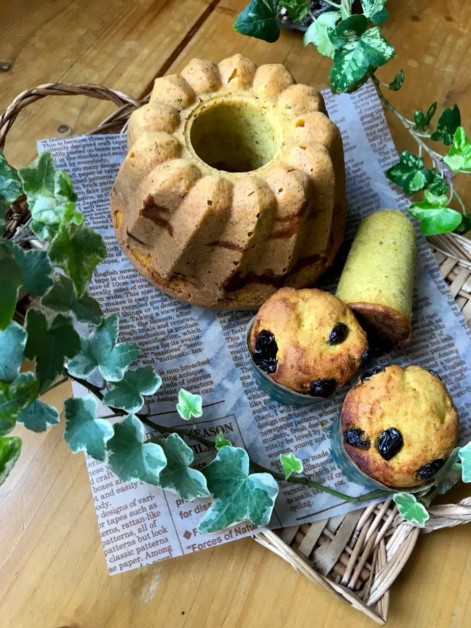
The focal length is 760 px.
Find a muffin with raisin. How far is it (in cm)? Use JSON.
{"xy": [399, 424], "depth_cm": 45.3}
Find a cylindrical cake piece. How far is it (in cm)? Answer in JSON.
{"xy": [381, 274], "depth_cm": 51.2}
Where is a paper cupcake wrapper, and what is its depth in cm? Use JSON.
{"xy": [355, 470], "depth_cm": 47.0}
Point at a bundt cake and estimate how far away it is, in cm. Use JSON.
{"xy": [230, 184], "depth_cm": 47.6}
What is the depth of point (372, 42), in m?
0.49
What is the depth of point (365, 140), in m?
0.61
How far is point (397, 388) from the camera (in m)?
0.46
